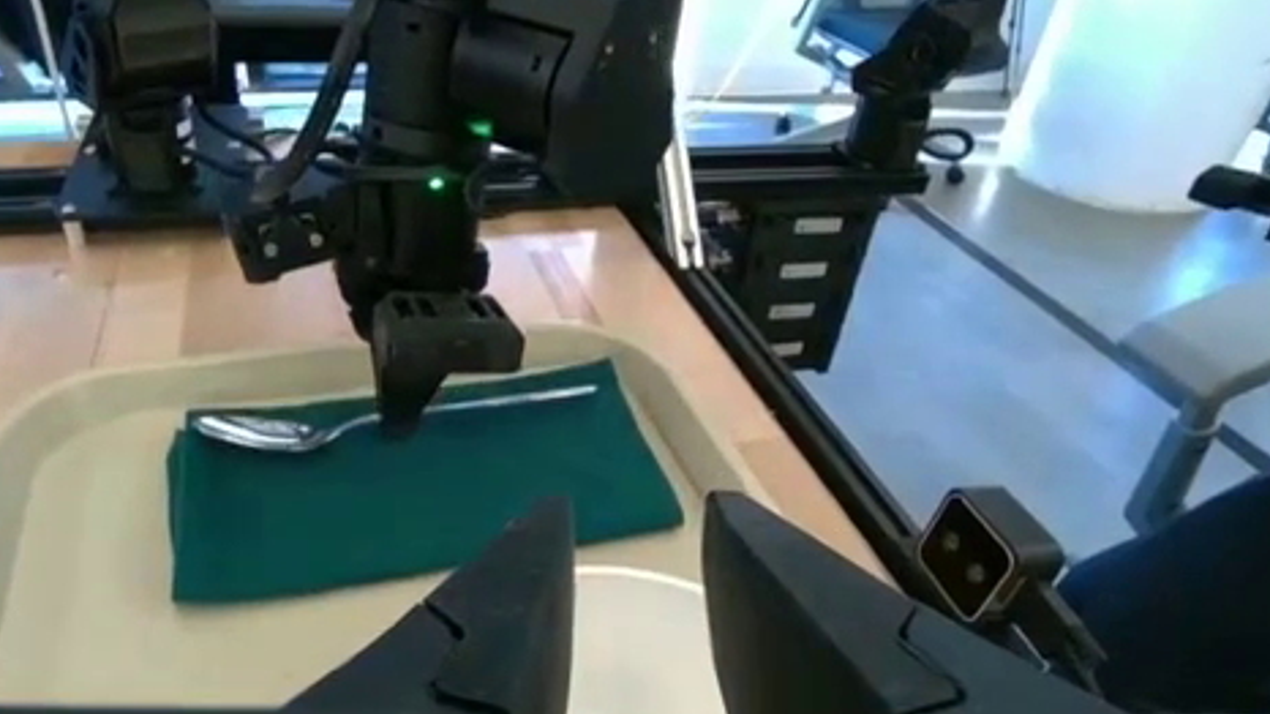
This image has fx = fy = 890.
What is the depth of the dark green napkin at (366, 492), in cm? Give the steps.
Physical span ≈ 23.2 cm
Edges: (172, 524), (648, 446)
Span in pixels = sqrt((648 - 172)^2 + (524 - 446)^2) = 482 px
Distance from the camera = focal length * physical span / span in pixels = 890 * 23.2 / 482 = 42.8 cm
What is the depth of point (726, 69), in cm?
296.5
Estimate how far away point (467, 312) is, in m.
0.351
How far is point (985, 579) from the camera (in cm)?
36.0
